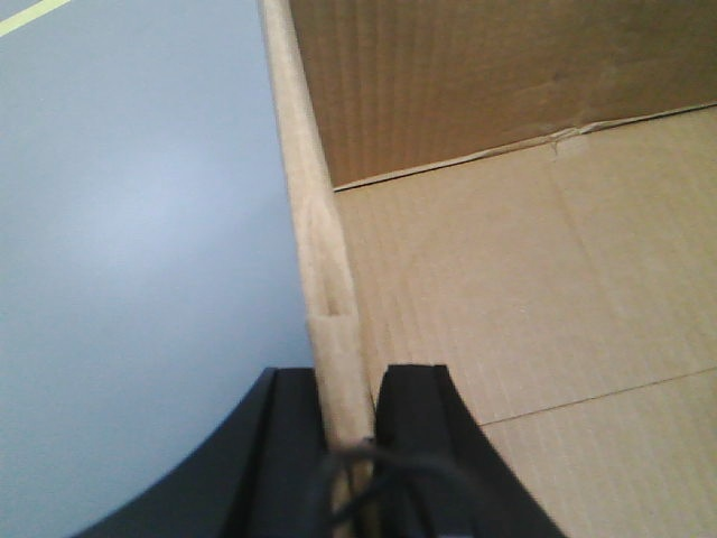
What is the depth value of the spot at (617,390), in inches? Leave out the unit. Answer: 11.1
Tell me if the spot at (593,194) is nearer to the camera than 30 inches. (yes/no) Answer: yes
what depth is the spot at (575,144) at
Answer in inches. Leave out the unit. Answer: 13.2
What depth would a depth sensor at the camera report for the spot at (548,428), in inches? Leave out the unit. Answer: 10.8
does the spot at (249,457) sit closer to the lens than the spot at (380,145) does
(yes/no) Answer: yes
